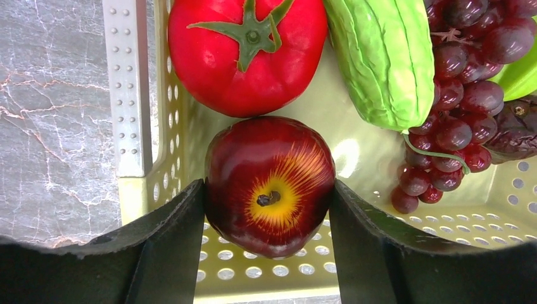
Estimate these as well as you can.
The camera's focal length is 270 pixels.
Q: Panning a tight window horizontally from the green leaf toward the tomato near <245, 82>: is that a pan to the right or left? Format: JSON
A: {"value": "left"}
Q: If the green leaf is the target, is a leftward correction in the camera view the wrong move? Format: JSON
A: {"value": "yes"}
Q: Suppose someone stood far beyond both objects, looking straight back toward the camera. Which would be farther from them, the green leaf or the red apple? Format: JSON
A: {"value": "the red apple"}
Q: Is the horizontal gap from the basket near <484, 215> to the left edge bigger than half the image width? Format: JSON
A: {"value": "yes"}
